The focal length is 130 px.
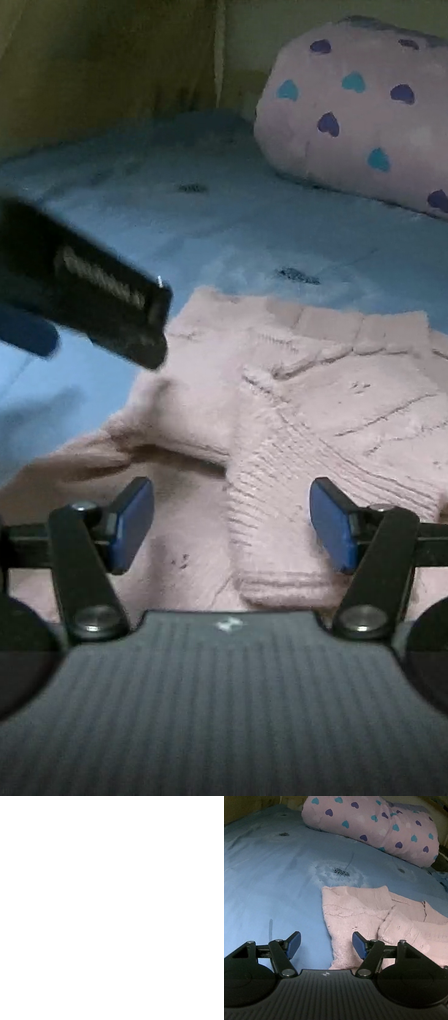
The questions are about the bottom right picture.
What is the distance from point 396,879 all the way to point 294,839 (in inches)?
17.65

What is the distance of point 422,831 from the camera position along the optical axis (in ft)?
1.651

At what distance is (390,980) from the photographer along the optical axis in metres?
0.053

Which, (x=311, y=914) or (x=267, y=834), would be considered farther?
(x=267, y=834)

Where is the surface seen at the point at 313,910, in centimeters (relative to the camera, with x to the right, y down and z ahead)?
(-4.2, 0.5, 24.6)

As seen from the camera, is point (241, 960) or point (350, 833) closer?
point (241, 960)

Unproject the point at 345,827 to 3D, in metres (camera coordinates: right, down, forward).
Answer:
(0.058, -0.413, 0.576)

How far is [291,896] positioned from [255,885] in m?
0.097

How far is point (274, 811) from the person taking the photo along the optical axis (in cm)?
83.1

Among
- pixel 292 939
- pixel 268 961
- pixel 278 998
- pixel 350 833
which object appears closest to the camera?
pixel 278 998

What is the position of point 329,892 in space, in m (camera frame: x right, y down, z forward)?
(-0.012, -0.031, 0.262)

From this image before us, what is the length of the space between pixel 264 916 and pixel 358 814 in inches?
24.55

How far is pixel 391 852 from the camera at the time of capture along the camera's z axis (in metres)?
0.625

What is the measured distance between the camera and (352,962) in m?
0.163

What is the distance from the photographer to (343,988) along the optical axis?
0.051 meters

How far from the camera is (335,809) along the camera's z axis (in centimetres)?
51.2

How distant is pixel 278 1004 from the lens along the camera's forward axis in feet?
0.122

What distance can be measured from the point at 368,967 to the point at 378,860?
0.537m

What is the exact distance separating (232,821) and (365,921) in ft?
3.252

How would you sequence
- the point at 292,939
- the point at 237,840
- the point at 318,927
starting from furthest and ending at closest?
the point at 237,840 > the point at 318,927 > the point at 292,939

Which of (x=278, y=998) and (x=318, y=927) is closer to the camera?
(x=278, y=998)

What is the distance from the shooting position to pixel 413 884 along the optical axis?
46.2 centimetres

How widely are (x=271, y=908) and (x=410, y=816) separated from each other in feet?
2.696
